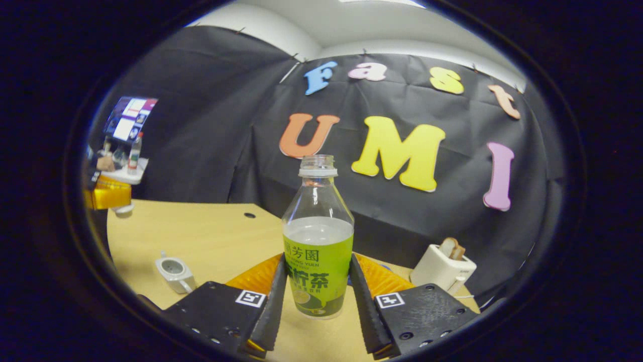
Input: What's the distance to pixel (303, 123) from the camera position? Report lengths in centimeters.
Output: Around 89.5 centimeters.
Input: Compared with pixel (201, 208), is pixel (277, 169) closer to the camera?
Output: No.
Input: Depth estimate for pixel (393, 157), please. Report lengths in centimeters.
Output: Around 61.2 centimeters.
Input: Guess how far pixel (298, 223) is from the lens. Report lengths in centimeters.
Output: Around 11.0 centimeters.
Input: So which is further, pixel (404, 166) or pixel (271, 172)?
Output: Pixel (271, 172).
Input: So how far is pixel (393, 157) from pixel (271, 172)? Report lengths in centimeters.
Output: Around 65.4 centimeters.
